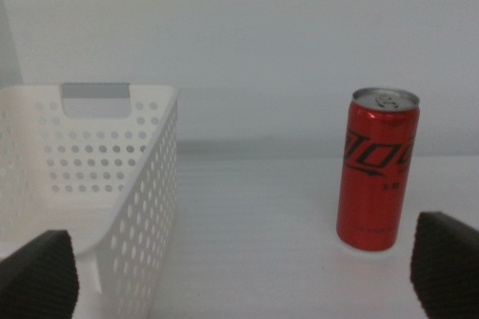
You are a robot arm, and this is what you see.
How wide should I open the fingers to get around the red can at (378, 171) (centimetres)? 5.4 centimetres.
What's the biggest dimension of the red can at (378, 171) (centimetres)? 14.8 centimetres.
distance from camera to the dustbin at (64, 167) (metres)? 0.464 metres.
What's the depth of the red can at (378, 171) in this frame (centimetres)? 36.1 centimetres.
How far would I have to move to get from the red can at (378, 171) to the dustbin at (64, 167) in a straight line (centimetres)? 31.9 centimetres.
